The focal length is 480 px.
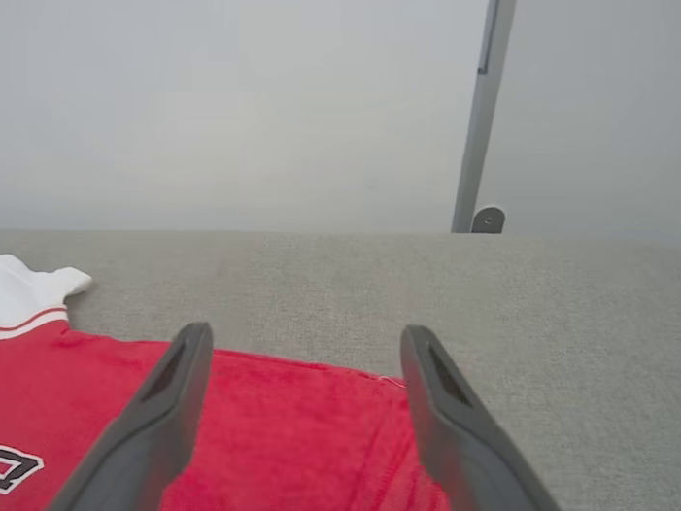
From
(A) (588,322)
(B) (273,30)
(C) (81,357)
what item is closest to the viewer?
(C) (81,357)

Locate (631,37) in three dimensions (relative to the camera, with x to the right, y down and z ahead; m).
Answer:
(0.367, -0.276, 0.630)

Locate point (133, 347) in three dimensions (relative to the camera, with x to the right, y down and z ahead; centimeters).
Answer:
(-13.8, 6.2, 31.0)

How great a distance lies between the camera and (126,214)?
671 mm

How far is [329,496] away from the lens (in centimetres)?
23.9

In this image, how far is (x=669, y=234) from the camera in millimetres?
793

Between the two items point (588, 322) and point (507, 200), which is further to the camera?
point (507, 200)

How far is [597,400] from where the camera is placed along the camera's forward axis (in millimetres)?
302

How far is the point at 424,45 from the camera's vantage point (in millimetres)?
557

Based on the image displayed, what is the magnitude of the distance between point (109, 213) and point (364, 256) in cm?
43.5

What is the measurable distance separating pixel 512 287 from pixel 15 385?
1.196ft

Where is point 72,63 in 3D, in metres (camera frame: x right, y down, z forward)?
(-0.327, -0.234, 0.555)

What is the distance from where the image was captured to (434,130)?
0.614 meters

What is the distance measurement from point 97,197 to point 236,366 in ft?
1.567

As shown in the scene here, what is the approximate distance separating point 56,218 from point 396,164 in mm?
496

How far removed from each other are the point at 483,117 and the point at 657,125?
0.250 meters

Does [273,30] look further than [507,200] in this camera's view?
No

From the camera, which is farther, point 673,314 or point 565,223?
point 565,223

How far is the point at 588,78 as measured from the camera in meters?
0.657

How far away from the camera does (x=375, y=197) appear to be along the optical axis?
0.665m

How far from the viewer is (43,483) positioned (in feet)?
0.769

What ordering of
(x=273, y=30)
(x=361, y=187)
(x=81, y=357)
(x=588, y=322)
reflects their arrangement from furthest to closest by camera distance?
1. (x=361, y=187)
2. (x=273, y=30)
3. (x=588, y=322)
4. (x=81, y=357)

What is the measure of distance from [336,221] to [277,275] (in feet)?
0.972
